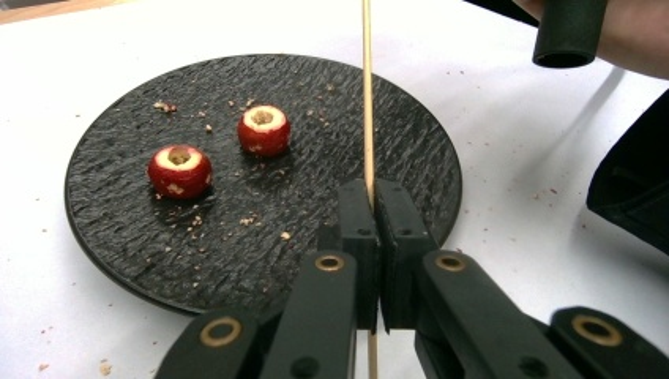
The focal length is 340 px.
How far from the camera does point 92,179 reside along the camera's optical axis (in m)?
0.17

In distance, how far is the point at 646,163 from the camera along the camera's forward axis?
0.17m

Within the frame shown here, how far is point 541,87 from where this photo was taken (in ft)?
1.03

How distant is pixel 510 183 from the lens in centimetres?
22.2

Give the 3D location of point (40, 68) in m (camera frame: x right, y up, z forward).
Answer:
(-0.226, 0.093, 0.261)

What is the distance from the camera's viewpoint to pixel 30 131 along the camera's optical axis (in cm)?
21.3

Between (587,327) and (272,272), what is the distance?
0.12 metres

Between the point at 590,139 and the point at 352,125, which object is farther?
the point at 590,139

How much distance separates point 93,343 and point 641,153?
267mm

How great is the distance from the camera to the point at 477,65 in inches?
13.23

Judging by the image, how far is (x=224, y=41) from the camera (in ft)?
1.04

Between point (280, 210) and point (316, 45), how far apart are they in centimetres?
21.5

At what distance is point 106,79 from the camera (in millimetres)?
259

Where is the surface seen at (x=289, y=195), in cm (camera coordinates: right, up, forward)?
(-2.5, -0.3, 18.6)

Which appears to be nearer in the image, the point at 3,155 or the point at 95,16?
the point at 3,155

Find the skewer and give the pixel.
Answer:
(366, 95)

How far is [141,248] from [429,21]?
0.40m

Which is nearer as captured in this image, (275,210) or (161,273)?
(161,273)

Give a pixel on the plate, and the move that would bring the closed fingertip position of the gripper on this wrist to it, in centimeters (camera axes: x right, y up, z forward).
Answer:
(261, 237), offset (-4.5, -1.5, 5.1)
